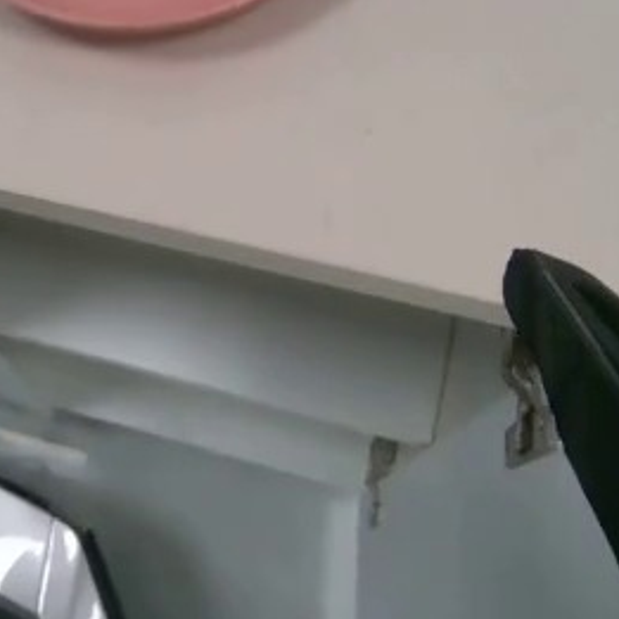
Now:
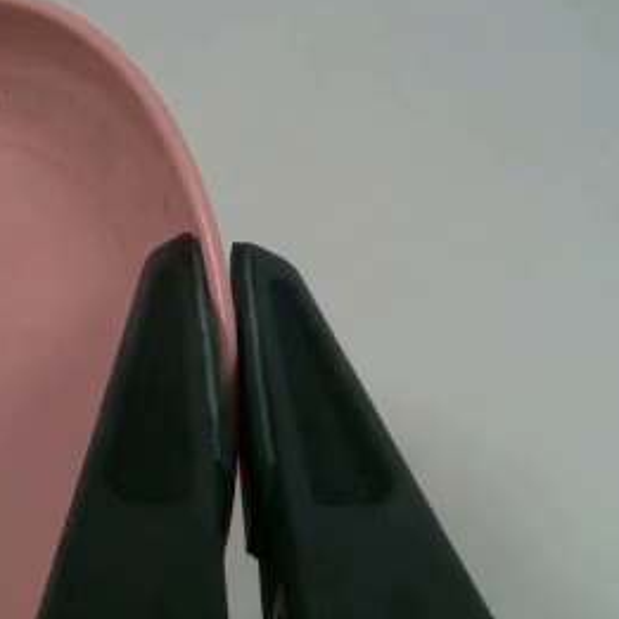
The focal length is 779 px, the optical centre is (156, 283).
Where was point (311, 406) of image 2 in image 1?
on the gripper
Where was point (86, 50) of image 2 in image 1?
out of view
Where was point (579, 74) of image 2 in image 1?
out of view
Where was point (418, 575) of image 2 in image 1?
on the gripper
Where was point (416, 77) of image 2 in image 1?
out of view
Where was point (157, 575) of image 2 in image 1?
on the gripper
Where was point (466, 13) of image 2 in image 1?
out of view
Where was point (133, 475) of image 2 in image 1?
on the gripper
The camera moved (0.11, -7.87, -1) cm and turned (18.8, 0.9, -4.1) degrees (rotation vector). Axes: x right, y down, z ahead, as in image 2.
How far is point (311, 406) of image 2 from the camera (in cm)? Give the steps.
Same point in image 1: it moves with the camera, so can't triangulate
Depth ~ 9.2 cm
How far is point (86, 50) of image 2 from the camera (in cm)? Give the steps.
Same point in image 1: out of view, so can't triangulate
Depth ~ 14.2 cm
